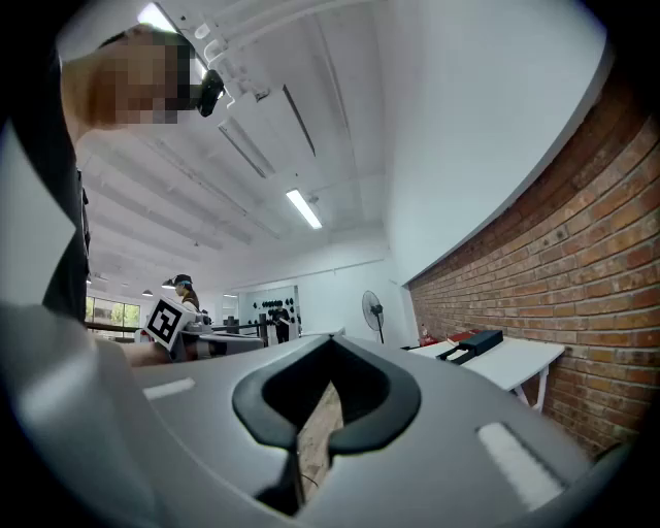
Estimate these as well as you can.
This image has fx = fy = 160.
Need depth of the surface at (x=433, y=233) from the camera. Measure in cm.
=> The surface at (x=433, y=233) sits about 123.4 cm away.
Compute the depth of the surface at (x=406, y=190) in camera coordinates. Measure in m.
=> 1.599 m from the camera.
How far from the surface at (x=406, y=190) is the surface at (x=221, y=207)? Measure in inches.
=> It comes to 146.5 in.
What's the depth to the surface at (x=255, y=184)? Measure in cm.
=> The camera is 248.3 cm from the surface at (x=255, y=184).
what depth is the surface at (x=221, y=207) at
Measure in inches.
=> 119.1 in.
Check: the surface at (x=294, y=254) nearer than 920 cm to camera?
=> yes
